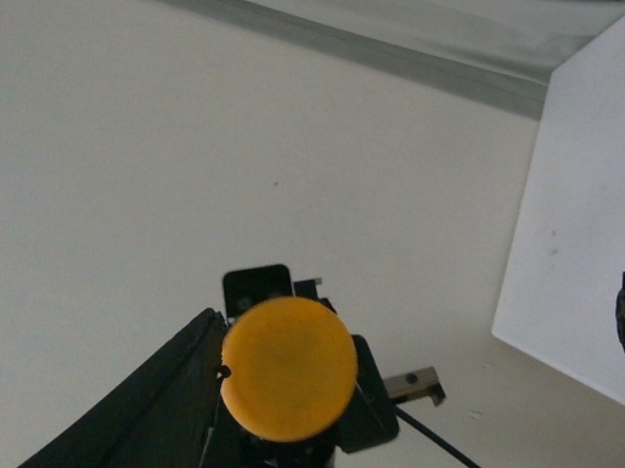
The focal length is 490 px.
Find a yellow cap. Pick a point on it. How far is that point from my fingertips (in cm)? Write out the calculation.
Where the fingertips would meet: pixel (398, 310), depth ≈ 10.0 cm
Yellow cap: pixel (288, 350), depth ≈ 12.7 cm
Forward = object depth - fingertip depth = 12.7 - 10.0 = 2.7 cm
Right of the fingertips ≈ -2.7 cm
Down from the fingertips ≈ 1.7 cm
Straight-line distance = √(forward² + right² + down²) = √(2.7² + (-2.7)² + 1.7²) = 4.2 cm
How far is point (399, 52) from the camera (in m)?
0.870
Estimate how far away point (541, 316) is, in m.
0.693
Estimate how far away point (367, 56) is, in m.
0.861
